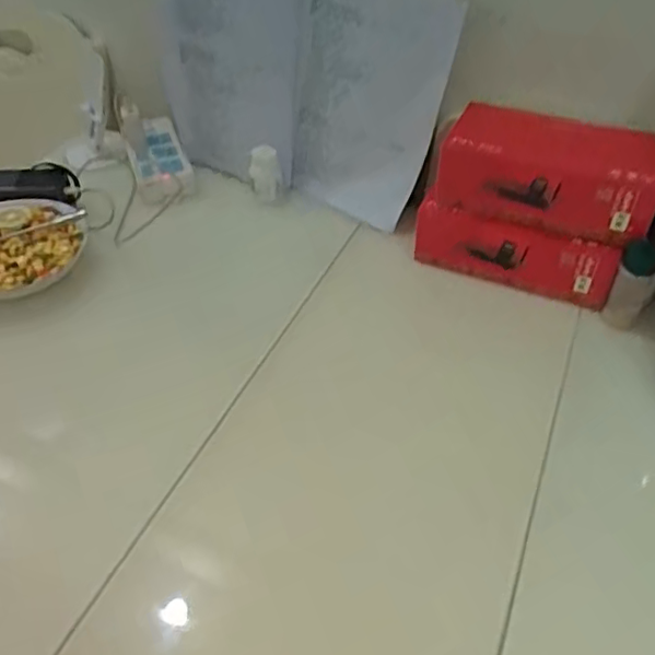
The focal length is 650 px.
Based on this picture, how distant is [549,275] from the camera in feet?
2.46

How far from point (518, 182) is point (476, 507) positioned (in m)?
0.40

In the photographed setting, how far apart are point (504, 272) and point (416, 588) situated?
41.0cm

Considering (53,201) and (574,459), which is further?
(53,201)

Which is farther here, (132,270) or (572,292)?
(132,270)

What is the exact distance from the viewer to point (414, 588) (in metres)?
0.83

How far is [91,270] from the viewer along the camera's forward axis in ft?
2.79

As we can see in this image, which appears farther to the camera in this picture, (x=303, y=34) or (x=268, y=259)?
(x=268, y=259)

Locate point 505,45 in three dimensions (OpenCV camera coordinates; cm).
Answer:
(19.2, -30.5, 69.9)

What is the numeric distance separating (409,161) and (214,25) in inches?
12.14

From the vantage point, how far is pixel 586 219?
69.8 centimetres

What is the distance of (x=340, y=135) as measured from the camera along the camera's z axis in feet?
2.81

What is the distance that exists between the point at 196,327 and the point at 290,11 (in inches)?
20.37

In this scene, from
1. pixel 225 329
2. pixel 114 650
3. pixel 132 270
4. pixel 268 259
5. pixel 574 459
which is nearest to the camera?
pixel 574 459

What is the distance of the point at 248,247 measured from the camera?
37.43 inches

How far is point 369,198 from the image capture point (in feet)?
3.09

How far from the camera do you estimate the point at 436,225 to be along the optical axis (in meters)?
0.78

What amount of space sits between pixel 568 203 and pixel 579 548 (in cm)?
36.7

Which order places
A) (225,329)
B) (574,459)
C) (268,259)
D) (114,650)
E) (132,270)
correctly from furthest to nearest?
1. (225,329)
2. (268,259)
3. (132,270)
4. (114,650)
5. (574,459)

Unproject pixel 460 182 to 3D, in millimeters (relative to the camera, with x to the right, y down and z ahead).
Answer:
(148, -161, 720)

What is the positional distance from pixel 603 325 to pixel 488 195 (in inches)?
7.92

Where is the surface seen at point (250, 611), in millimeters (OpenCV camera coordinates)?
(-96, 355, 828)

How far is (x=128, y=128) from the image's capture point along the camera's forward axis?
1.00 m
